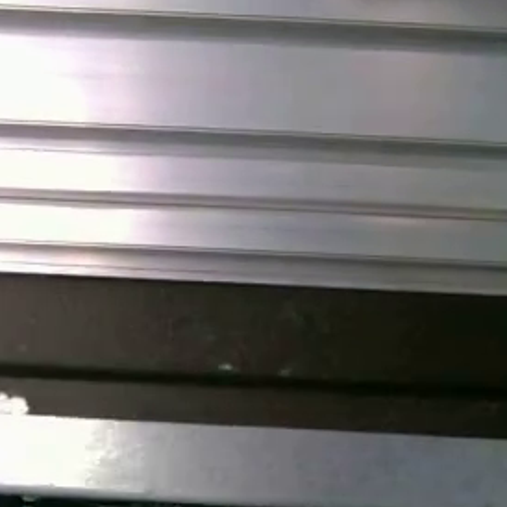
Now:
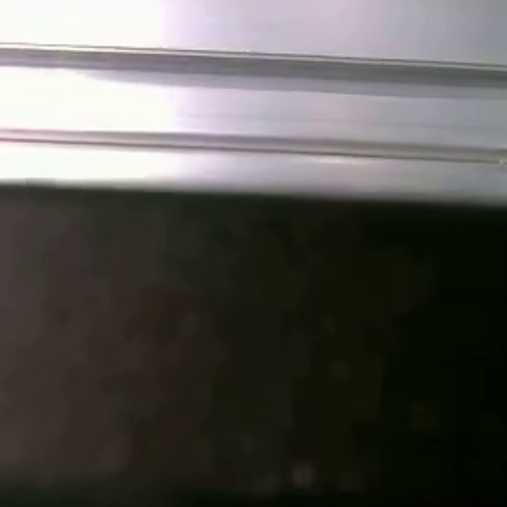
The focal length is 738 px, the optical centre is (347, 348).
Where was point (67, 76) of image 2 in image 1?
[214, 153]
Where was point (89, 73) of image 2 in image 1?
[232, 151]
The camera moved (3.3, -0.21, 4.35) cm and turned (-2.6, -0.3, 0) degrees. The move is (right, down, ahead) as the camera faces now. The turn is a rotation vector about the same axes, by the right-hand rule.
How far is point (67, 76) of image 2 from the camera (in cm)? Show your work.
Match in image 1: (214, 153)
Lens distortion: small
Without the rotation = (214, 153) rotated by (2.6, 0.3, 0) degrees = (216, 117)
Disparity in x = 216 − 67 = 149 px
Pixels from centre = 216 − 347 = -131 px
Depth = (focal length × move right − pixels from centre × move ahead) / disparity = (738 × 3.3 − (-131) × 4.35) / 149 = (2435.4 − (-569.85)) / 149 = 3005.25 / 149 = 20.2 cm
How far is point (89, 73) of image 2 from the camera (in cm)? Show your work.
Match in image 1: (232, 151)
Lens distortion: small
Without the rotation = (232, 151) rotated by (2.6, 0.3, 0) degrees = (234, 115)
Disparity in x = 234 − 89 = 145 px
Pixels from centre = 234 − 347 = -113 px
Depth = (focal length × move right − pixels from centre × move ahead) / disparity = (738 × 3.3 − (-113) × 4.35) / 145 = (2435.4 − (-491.55)) / 145 = 2926.95 / 145 = 20.2 cm
